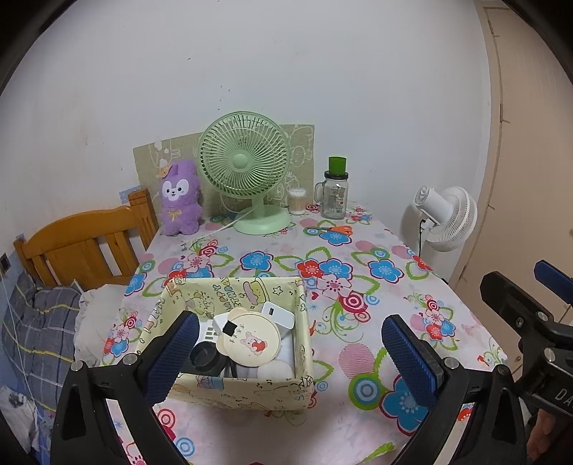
How far apart are the white charger near (278, 315) and the green desk fan near (247, 172) in real space, point to point? Roughly is fine.
=> About 33 centimetres
Is the yellow patterned fabric box near (233, 393) more than 30 centimetres from where the picture was taken? (yes/no)
=> No
Please verify whether the lens is less than 32 centimetres from the round cream compact near (251, 338). (yes/no)
=> Yes
Of the two, the flowered tablecloth near (358, 272) and the cotton-swab pot near (297, 200), which one is farther back?
=> The cotton-swab pot
